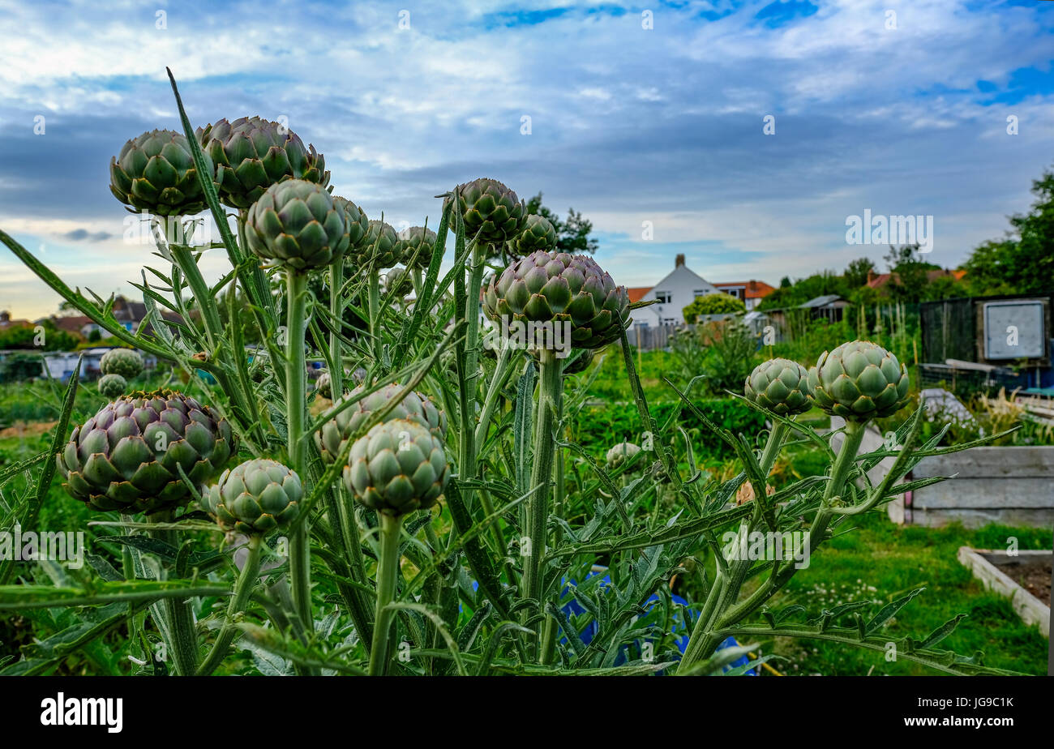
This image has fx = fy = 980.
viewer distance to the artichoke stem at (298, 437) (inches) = 29.4
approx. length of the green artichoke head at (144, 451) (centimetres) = 13.6
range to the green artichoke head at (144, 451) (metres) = 0.768
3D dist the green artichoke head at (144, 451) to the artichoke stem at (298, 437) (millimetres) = 128
